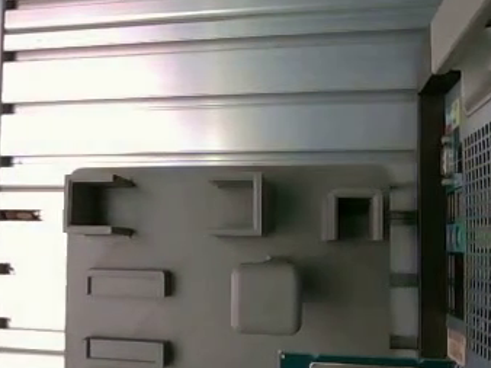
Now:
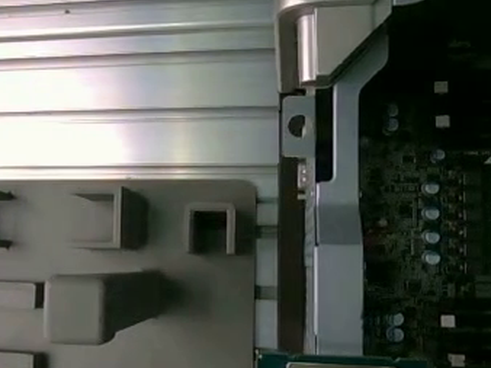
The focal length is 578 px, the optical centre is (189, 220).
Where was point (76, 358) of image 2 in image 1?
[205, 347]
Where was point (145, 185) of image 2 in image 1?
[276, 171]
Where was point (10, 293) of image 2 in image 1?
[138, 281]
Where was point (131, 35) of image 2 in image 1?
[248, 18]
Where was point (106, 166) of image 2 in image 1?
[228, 152]
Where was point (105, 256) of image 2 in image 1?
[234, 244]
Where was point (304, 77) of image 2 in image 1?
out of view
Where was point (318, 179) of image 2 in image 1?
out of view
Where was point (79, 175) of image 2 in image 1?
[201, 161]
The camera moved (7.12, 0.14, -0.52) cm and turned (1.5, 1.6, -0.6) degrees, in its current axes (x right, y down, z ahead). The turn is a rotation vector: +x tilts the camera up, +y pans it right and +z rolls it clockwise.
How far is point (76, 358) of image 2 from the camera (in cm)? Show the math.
Match in image 1: (205, 347)
Lens distortion: small
Corrected for the turn = (205, 347) rotated by (-1.5, -1.6, 0.6) degrees = (187, 363)
Parallax in x = 187 - 76 = 111 px
Pixels from centre = 187 - 189 = -2 px
Depth = (focal length * move right - pixels from centre * move ahead) / parallax = (578 * 7.12 - (-2) * (-0.52)) / 111 = (4115.36 - 1.04) / 111 = 4114.32 / 111 = 37.1 cm
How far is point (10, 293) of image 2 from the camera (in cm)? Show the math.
Match in image 1: (138, 281)
Lens distortion: small
Corrected for the turn = (138, 281) rotated by (-1.5, -1.6, 0.6) degrees = (121, 296)
Parallax in x = 121 - 10 = 111 px
Pixels from centre = 121 - 189 = -68 px
Depth = (focal length * move right - pixels from centre * move ahead) / parallax = (578 * 7.12 - (-68) * (-0.52)) / 111 = (4115.36 - 35.36) / 111 = 4080 / 111 = 36.8 cm
